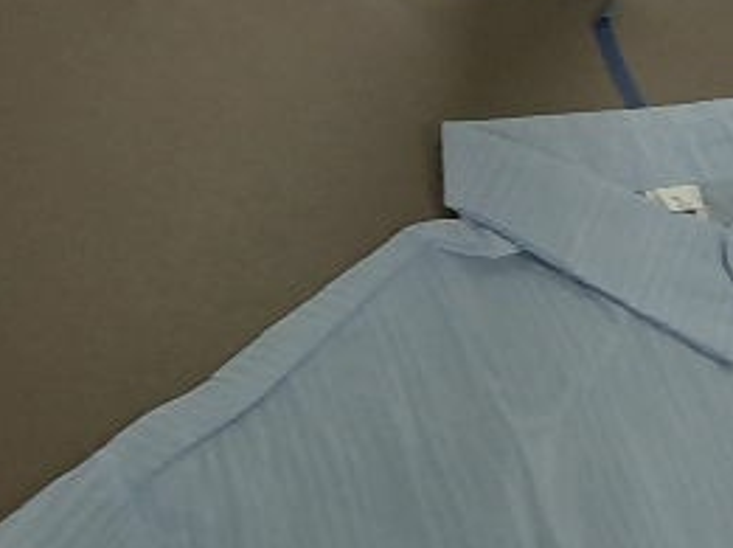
Out of the spot at pixel [273, 361] and the spot at pixel [490, 18], closest to the camera is the spot at pixel [273, 361].
The spot at pixel [346, 189] has a depth from the camera of 460 millimetres.
The spot at pixel [585, 496] and the spot at pixel [355, 465] sit about 78 millimetres from each other.
Measured from the camera, the spot at pixel [139, 167] is 436 millimetres away.
As the crow flies, the spot at pixel [346, 189] to the spot at pixel [46, 170] is 103 millimetres.
The scene depth at the spot at pixel [355, 465] is 401 millimetres.
